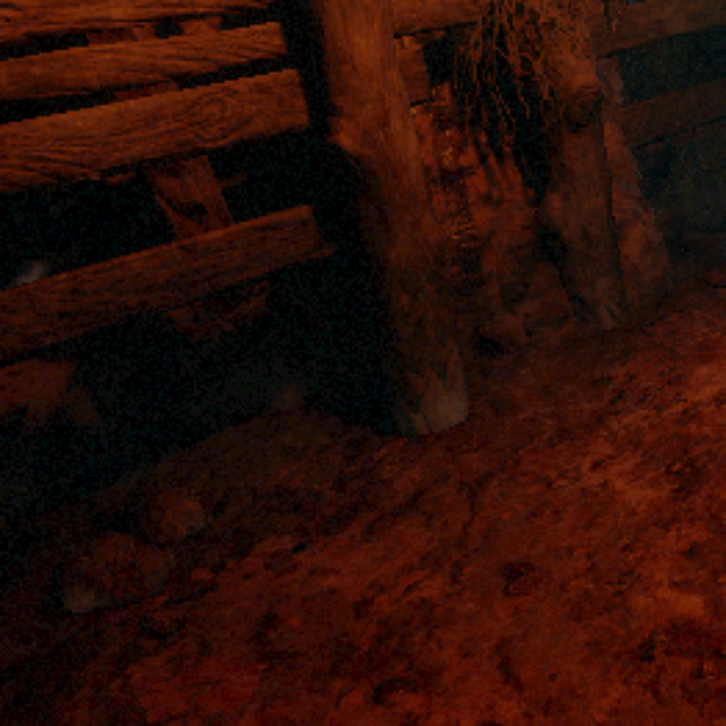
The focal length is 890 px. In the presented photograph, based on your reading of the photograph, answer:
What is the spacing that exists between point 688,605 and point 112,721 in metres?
1.55

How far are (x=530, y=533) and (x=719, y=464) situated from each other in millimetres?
678

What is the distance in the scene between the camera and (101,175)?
3144 millimetres

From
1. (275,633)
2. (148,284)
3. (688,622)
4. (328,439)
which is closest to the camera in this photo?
(688,622)

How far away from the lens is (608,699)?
233cm

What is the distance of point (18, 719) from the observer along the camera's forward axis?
8.67ft

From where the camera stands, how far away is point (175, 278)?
333 cm

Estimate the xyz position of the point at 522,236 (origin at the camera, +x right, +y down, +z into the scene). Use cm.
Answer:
(81, -65, 434)

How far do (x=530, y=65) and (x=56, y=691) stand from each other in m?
2.99

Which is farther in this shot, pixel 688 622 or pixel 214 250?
pixel 214 250

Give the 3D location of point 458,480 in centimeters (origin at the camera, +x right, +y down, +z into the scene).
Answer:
(37, 42, 343)

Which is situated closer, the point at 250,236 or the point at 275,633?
the point at 275,633

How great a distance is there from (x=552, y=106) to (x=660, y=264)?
118 centimetres

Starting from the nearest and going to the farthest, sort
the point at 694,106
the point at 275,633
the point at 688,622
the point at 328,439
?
the point at 688,622 < the point at 275,633 < the point at 328,439 < the point at 694,106

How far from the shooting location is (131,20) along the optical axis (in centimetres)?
308

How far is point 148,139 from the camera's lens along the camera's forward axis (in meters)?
3.19

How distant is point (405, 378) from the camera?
3.76 meters

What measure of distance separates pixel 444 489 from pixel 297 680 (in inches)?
39.8

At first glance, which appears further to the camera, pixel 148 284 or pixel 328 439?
pixel 328 439

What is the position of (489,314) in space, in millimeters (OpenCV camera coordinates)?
(640, -262, 4397)

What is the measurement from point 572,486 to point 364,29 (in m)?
1.89

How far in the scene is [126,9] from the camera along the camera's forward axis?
305cm

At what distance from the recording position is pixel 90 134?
3.08 meters
